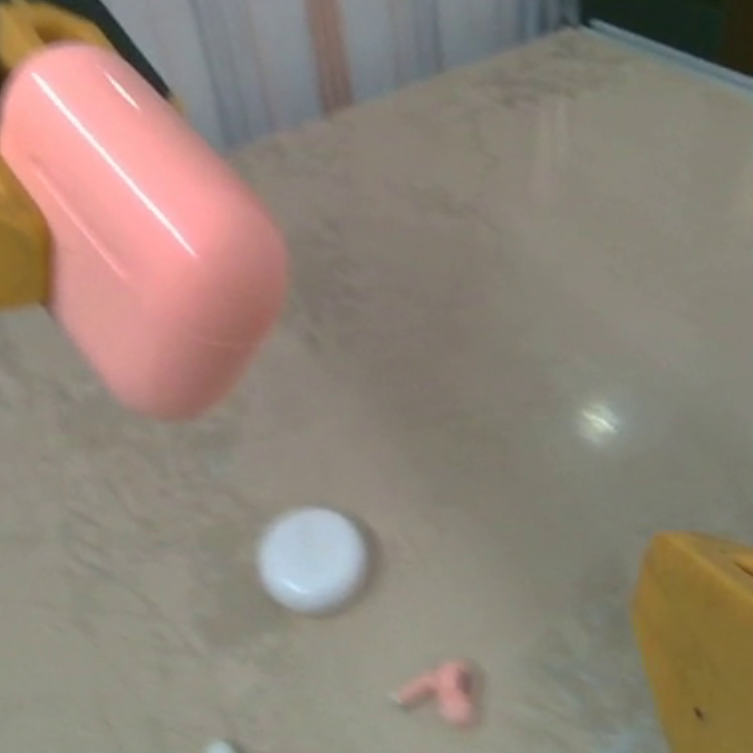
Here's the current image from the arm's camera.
With the gripper not moving, is it right or left that the pink-red stemmed plastic earbud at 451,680 must go in the image to align with it? Left
If the robot picked up the small pink rounded plastic case at 172,259, which horizontal direction would it need to carry it to reach the pink-red stemmed plastic earbud? Right
Say whether the small pink rounded plastic case at 172,259 appears up or down from the pink-red stemmed plastic earbud in the image. Up
in terms of distance from the camera, is the small pink rounded plastic case at 172,259 farther or closer than the pink-red stemmed plastic earbud? Closer
